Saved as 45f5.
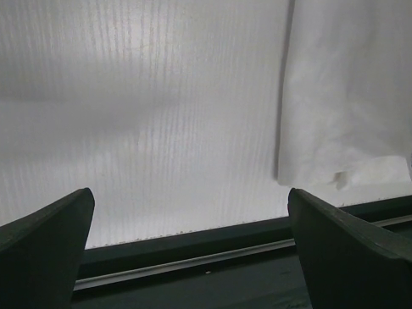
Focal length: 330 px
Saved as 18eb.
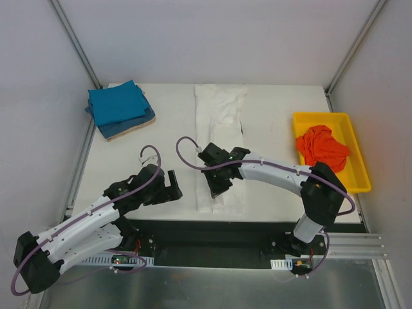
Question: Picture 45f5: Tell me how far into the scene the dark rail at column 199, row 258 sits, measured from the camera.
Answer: 9.8 inches

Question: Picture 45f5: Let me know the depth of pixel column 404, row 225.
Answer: 13.4 inches

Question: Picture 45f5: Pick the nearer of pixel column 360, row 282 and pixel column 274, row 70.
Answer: pixel column 360, row 282

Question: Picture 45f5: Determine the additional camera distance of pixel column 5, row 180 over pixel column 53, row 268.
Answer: 2.5 inches

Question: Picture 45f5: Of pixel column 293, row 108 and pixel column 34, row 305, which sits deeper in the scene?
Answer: pixel column 293, row 108

